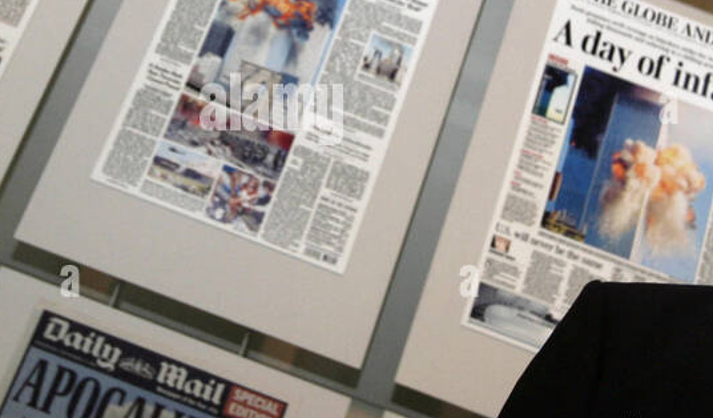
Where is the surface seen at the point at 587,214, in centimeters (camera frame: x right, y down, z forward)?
(55, 1, 246)

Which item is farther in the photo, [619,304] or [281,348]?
[281,348]

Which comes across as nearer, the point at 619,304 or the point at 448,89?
the point at 619,304

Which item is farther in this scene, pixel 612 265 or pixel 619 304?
pixel 612 265

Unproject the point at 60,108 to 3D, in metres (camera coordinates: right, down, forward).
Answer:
(-0.73, -0.25, 2.36)

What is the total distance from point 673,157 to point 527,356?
0.65m

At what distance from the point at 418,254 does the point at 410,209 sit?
0.39 ft

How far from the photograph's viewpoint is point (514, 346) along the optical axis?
235cm

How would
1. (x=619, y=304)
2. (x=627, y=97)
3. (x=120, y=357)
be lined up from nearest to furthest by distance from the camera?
(x=619, y=304)
(x=120, y=357)
(x=627, y=97)

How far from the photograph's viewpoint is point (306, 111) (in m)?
2.38

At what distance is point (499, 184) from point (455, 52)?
0.35 m

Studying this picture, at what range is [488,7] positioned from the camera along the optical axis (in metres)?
2.66

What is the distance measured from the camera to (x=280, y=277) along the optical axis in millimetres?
2276

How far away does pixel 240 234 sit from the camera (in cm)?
229

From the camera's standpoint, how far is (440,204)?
247 centimetres

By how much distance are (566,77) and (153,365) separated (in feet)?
4.12

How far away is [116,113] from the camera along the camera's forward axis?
232 centimetres

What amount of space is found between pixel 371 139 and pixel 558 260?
0.53 m

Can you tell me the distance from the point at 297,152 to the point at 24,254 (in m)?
0.68

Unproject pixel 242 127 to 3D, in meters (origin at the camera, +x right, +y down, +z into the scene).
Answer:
(-0.27, -0.20, 2.35)

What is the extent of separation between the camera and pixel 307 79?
2.41 m

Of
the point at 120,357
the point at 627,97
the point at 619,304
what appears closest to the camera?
the point at 619,304

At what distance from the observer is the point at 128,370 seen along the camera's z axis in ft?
7.15
